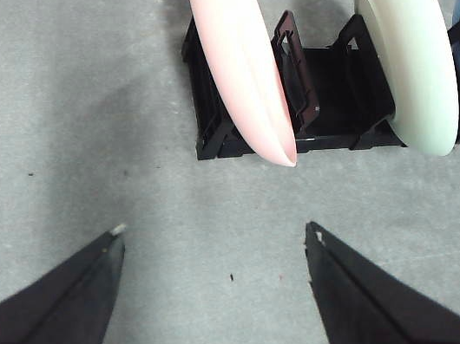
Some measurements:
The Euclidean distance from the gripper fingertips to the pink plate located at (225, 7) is fifteen centimetres.
